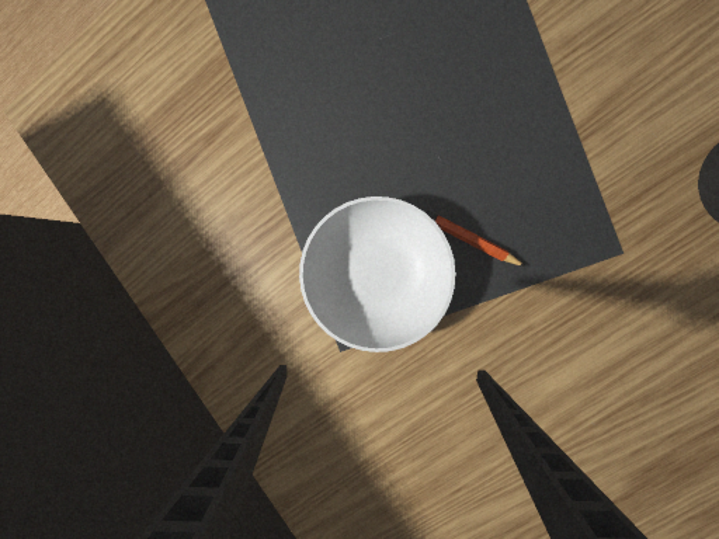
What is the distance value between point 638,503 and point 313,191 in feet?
1.38

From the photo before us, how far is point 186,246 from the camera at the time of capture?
0.929 feet

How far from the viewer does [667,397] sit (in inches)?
9.41

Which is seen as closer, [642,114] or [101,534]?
[642,114]

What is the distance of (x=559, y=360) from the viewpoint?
0.812ft

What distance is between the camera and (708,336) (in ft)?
0.77

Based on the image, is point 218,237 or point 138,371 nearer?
point 218,237

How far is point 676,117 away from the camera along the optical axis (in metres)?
0.23

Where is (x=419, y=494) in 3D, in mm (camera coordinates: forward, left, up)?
(267, -60, -226)

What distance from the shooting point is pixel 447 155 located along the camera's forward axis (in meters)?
0.25

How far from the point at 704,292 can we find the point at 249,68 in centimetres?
46.8

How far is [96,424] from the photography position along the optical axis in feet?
1.15

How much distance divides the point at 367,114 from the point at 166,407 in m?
0.53

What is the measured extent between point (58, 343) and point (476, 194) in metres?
0.57

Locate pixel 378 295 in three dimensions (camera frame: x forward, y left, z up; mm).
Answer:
(259, -18, -25)

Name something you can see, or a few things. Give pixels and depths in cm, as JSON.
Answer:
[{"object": "bowl", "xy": [377, 274], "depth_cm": 25.8}, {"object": "pencil", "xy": [473, 239], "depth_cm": 24.1}]

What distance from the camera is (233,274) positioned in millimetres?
279

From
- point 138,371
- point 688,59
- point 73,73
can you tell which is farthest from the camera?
point 138,371
